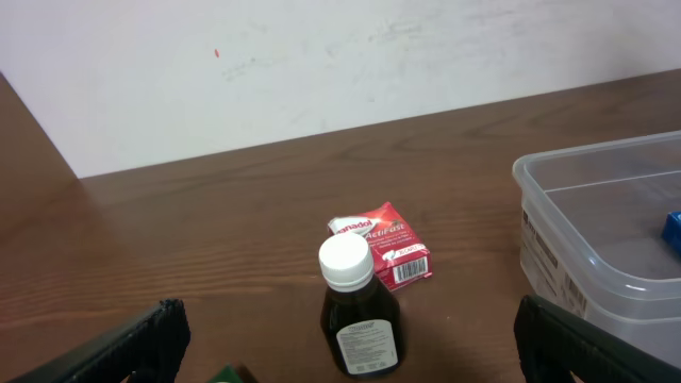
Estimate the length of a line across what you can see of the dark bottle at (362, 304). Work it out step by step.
True size ≈ 4.8 cm
Endpoints: (322, 310), (396, 300)
Size in the image = sqrt((396 - 322)^2 + (310 - 300)^2) = 75 px
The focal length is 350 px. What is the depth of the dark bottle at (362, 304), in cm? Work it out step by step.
Depth = focal length * true size / size in the image = 350 * 4.8 / 75 = 22.4 cm
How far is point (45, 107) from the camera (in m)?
0.595
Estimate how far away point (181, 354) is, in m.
0.093
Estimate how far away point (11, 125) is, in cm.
57.5
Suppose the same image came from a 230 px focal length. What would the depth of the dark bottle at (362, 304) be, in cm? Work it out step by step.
Depth = focal length * true size / size in the image = 230 * 4.8 / 75 = 14.7 cm
